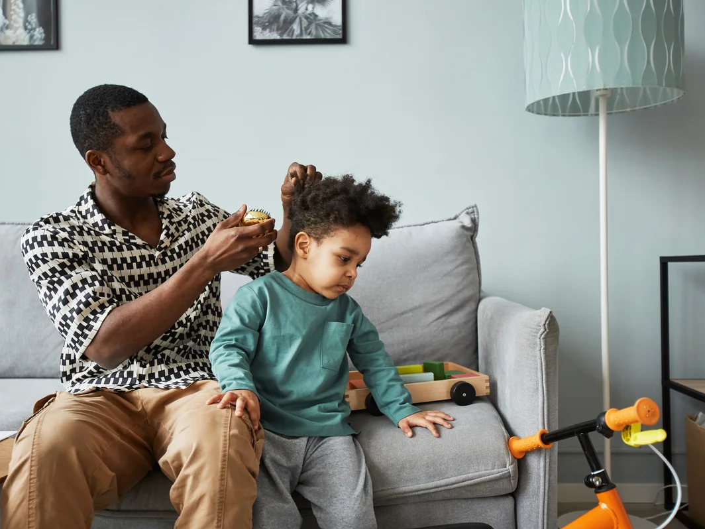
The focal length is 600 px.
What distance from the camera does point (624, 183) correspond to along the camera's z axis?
2.03 m

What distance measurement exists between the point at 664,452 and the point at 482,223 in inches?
36.8

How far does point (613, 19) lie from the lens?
1567mm

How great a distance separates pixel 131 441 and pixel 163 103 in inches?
51.3

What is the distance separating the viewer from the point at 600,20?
157 centimetres

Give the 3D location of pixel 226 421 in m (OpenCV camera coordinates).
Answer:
(-0.22, 0.27, 1.05)

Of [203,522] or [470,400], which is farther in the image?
[470,400]

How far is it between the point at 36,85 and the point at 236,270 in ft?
3.71

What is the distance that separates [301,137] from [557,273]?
0.98m

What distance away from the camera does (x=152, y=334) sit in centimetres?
114

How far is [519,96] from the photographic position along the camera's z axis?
2036mm

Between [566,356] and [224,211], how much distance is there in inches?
49.2

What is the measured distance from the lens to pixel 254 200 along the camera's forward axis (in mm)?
2070

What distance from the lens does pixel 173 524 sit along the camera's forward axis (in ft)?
3.77

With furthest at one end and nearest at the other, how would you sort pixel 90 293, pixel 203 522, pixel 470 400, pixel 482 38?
pixel 482 38
pixel 470 400
pixel 90 293
pixel 203 522

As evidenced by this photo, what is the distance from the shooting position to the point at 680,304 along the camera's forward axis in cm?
202

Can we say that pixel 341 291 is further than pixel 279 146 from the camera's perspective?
No

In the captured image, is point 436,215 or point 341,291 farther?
point 436,215

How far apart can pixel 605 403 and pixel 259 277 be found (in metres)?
1.06

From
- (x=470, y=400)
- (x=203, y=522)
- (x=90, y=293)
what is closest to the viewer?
(x=203, y=522)

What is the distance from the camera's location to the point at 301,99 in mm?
2054

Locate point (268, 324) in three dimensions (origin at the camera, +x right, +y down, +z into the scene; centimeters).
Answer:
(-18, 13, 126)

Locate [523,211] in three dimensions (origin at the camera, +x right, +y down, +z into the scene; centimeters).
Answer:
(57, -18, 204)
